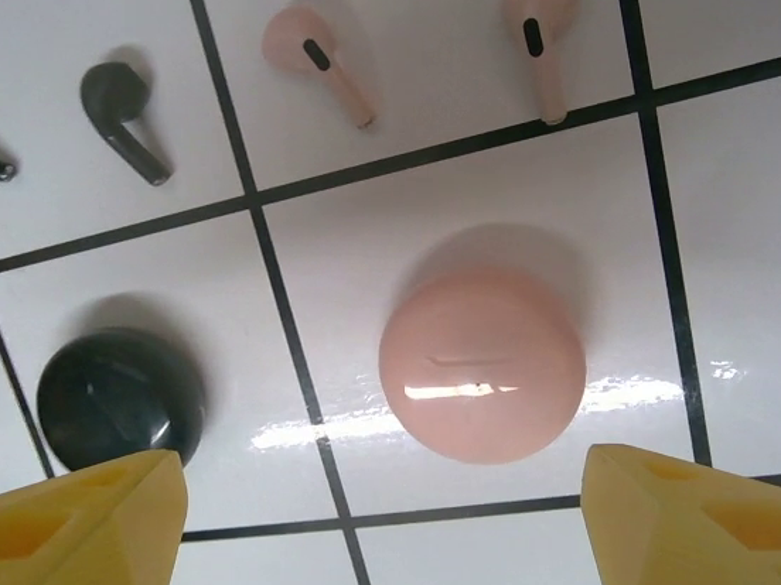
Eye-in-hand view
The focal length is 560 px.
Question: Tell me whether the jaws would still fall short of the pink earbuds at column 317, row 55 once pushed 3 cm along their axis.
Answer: yes

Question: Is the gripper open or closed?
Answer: The gripper is open, with its two yellow fingers wide apart.

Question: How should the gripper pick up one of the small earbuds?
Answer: Gently, with a light grip

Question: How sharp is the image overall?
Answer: Slightly soft and grainy

